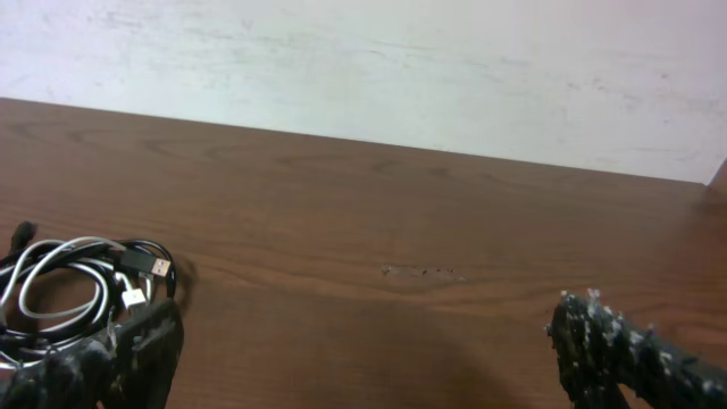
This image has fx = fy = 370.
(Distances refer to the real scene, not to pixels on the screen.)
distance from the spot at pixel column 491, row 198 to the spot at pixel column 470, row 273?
0.167 meters
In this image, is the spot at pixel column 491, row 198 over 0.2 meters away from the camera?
Yep
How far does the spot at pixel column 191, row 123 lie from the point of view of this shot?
0.605 meters
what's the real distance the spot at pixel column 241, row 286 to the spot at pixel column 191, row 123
0.391 meters
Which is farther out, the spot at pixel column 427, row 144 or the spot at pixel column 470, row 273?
The spot at pixel column 427, row 144
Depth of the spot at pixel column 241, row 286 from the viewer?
0.322 meters
